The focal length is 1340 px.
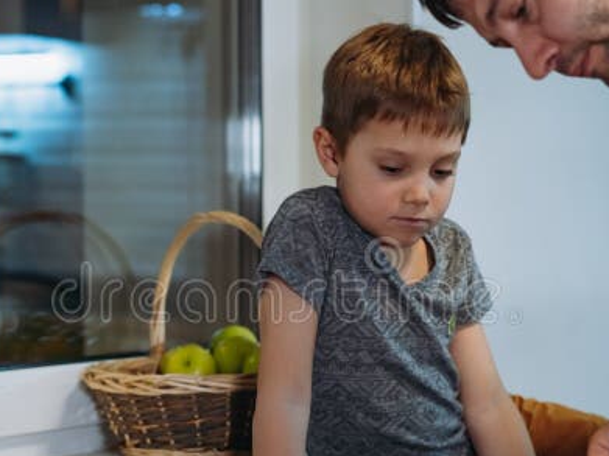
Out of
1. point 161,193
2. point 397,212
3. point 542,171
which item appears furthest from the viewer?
point 542,171

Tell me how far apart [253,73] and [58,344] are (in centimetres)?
54

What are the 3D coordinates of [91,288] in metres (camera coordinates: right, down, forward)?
(-0.29, 0.08, 1.85)

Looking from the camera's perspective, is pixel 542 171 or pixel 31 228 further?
pixel 542 171

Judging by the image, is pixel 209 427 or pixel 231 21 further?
pixel 231 21

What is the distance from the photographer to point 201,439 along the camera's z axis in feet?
5.48

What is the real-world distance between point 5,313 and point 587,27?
87 centimetres

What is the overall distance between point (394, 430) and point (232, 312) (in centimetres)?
48

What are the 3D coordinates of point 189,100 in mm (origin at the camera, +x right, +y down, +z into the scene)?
(-172, -190, 2008)

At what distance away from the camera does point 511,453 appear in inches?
68.2

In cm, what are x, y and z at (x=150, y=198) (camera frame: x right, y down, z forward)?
(-22, -4, 194)

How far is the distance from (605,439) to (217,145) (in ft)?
2.99

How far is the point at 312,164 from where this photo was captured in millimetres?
2068

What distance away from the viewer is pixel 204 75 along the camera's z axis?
6.67 feet

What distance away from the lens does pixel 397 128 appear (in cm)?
162

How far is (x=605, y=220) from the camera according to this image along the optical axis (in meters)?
2.52

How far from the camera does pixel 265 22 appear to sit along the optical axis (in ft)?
6.65

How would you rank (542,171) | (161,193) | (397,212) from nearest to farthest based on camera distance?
(397,212)
(161,193)
(542,171)

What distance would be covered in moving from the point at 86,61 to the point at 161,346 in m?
0.41

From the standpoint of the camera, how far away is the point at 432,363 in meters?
1.70

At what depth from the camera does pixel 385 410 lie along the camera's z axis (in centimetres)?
165

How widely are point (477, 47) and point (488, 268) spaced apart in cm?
36

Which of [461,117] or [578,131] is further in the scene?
[578,131]
